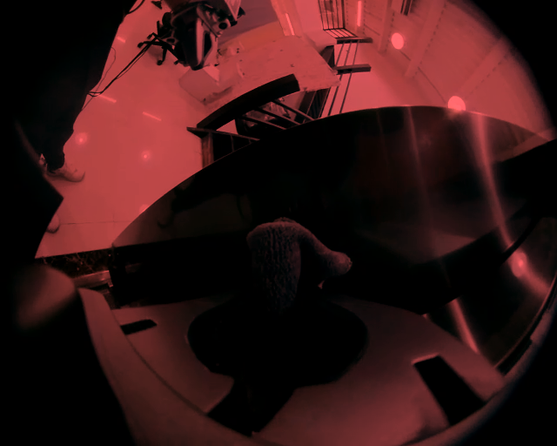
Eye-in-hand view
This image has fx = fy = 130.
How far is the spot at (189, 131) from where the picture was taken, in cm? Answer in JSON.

{"value_cm": 114.6}

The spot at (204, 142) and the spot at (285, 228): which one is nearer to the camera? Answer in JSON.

{"value": "spot at (285, 228)"}

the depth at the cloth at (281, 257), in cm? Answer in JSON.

{"value_cm": 8.0}

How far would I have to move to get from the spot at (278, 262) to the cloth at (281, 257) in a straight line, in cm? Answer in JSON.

{"value_cm": 0.4}

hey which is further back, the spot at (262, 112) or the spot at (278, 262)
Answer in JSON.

{"value": "spot at (262, 112)"}

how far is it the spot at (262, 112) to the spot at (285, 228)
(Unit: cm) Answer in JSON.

{"value_cm": 174.8}

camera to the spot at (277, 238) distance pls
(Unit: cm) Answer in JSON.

{"value_cm": 8.2}

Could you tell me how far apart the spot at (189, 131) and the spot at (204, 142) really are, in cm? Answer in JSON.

{"value_cm": 21.8}

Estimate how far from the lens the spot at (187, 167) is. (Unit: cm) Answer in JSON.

{"value_cm": 112.6}

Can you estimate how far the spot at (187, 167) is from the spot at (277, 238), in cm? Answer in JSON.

{"value_cm": 150.1}

